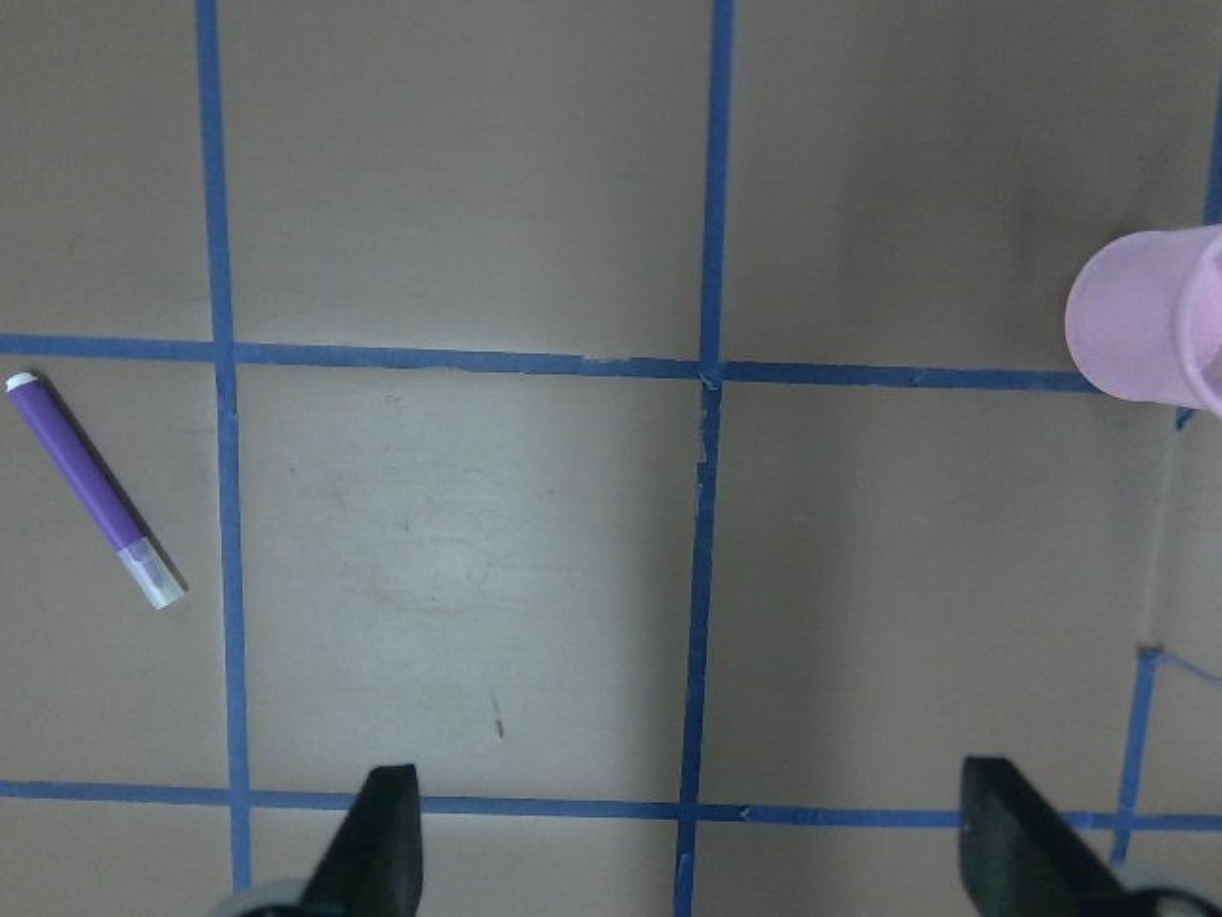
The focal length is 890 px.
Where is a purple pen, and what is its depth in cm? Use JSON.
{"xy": [62, 440], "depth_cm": 43.6}
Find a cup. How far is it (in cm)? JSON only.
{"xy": [1142, 314], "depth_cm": 36.9}
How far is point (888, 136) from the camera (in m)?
0.423
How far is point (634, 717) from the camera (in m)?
0.472
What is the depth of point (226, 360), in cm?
43.7
